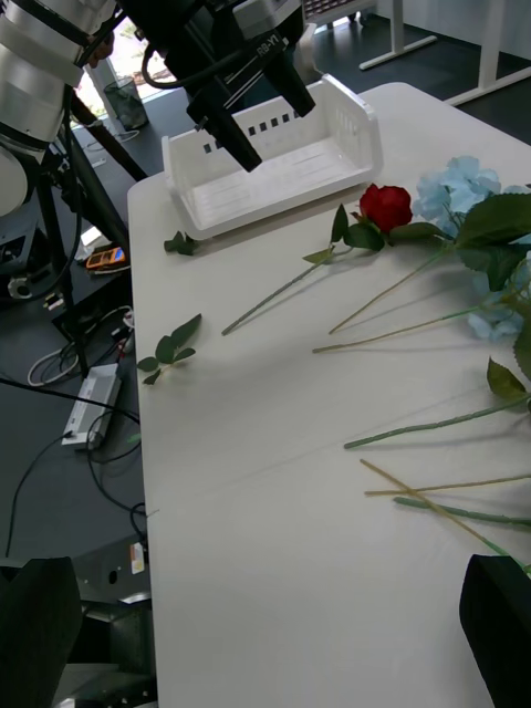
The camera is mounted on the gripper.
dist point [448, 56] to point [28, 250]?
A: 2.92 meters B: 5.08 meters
A: 2.92 meters
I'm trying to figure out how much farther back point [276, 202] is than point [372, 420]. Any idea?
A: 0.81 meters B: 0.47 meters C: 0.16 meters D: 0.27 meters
D: 0.27 meters
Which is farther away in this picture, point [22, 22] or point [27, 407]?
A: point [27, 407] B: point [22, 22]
A: point [27, 407]
